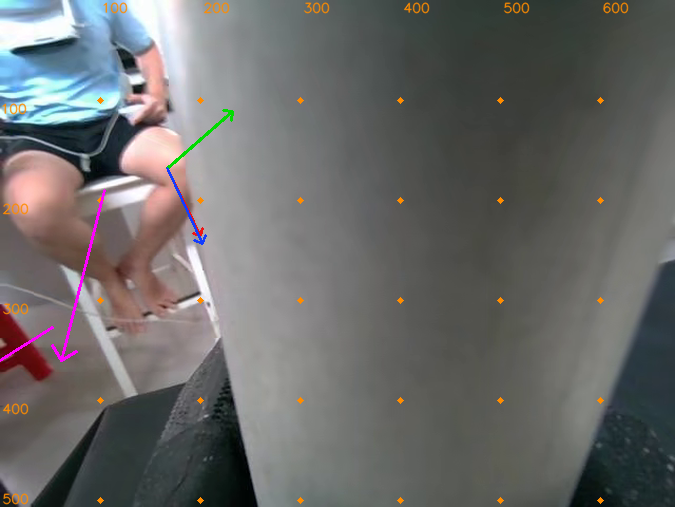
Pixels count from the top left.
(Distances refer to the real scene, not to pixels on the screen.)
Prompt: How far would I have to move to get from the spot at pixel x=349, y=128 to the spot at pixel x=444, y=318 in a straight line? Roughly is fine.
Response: about 1 inch

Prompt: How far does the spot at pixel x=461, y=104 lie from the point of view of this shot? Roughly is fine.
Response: about 2 inches

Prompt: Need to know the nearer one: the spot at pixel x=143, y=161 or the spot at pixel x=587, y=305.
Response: the spot at pixel x=587, y=305

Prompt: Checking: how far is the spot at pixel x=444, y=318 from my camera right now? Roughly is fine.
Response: about 2 inches

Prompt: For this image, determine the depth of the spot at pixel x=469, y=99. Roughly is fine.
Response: about 2 inches

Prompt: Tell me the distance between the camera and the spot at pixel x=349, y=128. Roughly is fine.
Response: about 2 inches

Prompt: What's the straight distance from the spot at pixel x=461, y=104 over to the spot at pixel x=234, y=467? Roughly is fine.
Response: about 2 inches

